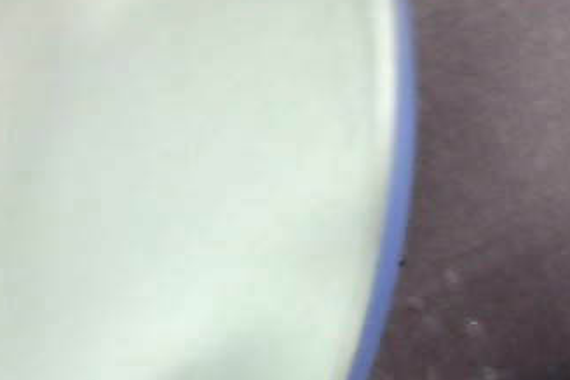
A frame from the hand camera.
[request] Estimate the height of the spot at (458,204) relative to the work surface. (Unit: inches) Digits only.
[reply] 0.0
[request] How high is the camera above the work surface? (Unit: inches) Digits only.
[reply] 11.4
